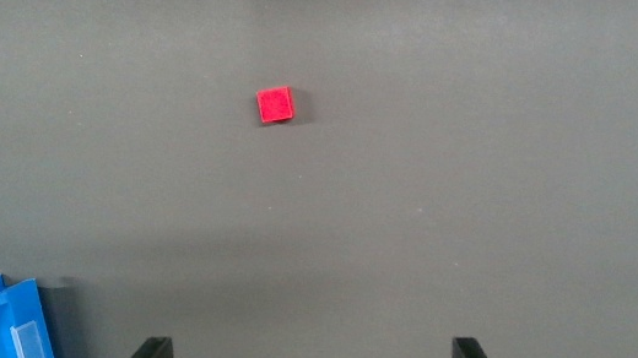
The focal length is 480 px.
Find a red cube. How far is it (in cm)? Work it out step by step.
Location: (275, 101)
Opposite edges: (259, 107), (292, 102)
Size in pixels = √((292 − 259)² + (107 − 102)²) = 33 px
Actual size ≈ 3.8 cm
Depth = focal length × actual size / size in pixels = 480 × 3.8 / 33 = 55.3 cm
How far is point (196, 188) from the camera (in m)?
0.604
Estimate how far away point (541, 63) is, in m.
0.567
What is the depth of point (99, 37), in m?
0.569
